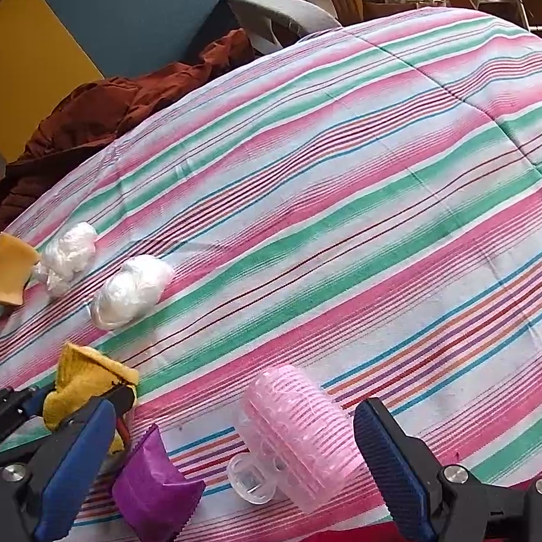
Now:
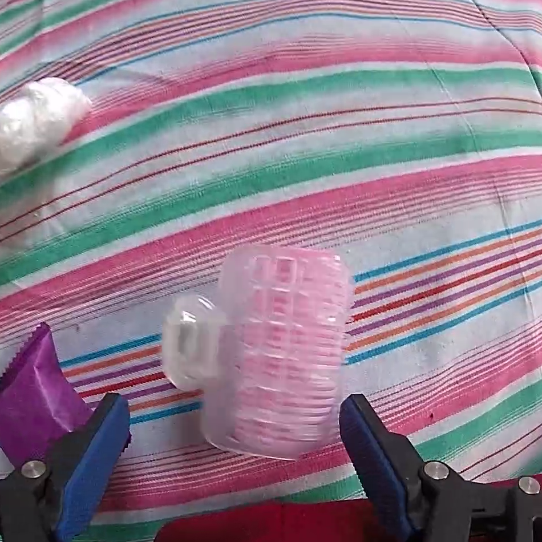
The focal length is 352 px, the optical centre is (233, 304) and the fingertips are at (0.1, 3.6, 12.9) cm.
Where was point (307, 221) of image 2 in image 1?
[331, 329]
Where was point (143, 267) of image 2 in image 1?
[223, 381]
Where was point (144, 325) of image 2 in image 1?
[226, 420]
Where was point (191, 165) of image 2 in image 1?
[248, 307]
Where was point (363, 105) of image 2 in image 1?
[361, 228]
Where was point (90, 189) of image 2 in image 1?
[182, 333]
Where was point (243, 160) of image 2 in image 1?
[282, 296]
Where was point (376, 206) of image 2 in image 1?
[381, 303]
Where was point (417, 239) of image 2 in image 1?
[417, 318]
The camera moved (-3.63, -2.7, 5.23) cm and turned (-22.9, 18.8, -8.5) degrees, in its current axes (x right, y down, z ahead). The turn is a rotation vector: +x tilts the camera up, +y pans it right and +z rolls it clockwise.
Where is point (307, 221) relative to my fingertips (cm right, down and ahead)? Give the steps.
In image 1: (331, 329)
Lens distortion: small
With the camera's turn undone = (331, 329) rotated by (22.9, -18.8, 8.5) degrees = (220, 191)
Parallax in x = 220 − 307 = -87 px
Pixels from centre = 220 − 233 = -13 px
Depth = (focal length × move right − pixels from centre × move ahead) / parallax = (352 × (-3.63) − (-13) × 5.23) / (-87) = (-1277.76 − (-67.99)) / (-87) = -1209.77 / (-87) = 13.9 cm
Right of the camera = (x − centre x) × depth / focal length = (307 − 233) × 13.9 / 352 = 2.9 cm
Down from the camera = (y − centre y) × depth / focal length = (221 − 304) × 13.9 / 352 = -3.3 cm
From the fingertips = (right, down, depth) − fingertips = (2.9, -3.3, 13.9) − (0.1, 3.6, 12.9) = (2.8, -6.9, 1.0) cm
Between the fingers? no
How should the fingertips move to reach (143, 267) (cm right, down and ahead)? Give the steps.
In image 1: (223, 381)
Lens distortion: small
With the camera's turn undone = (223, 381) rotated by (22.9, -18.8, 8.5) degrees = (100, 226)
Parallax in x = 100 − 143 = -43 px
Pixels from centre = 100 − 233 = -133 px
Depth = (focal length × move right − pixels from centre × move ahead) / parallax = (352 × (-3.63) − (-133) × 5.23) / (-43) = (-1277.76 − (-695.59)) / (-43) = -582.17 / (-43) = 13.5 cm
Right of the camera = (x − centre x) × depth / focal length = (143 − 233) × 13.5 / 352 = -3.5 cm
Down from the camera = (y − centre y) × depth / focal length = (267 − 304) × 13.5 / 352 = -1.4 cm
From the fingertips = (right, down, depth) − fingertips = (-3.5, -1.4, 13.5) − (0.1, 3.6, 12.9) = (-3.6, -5.0, 0.6) cm
Between the fingers? no
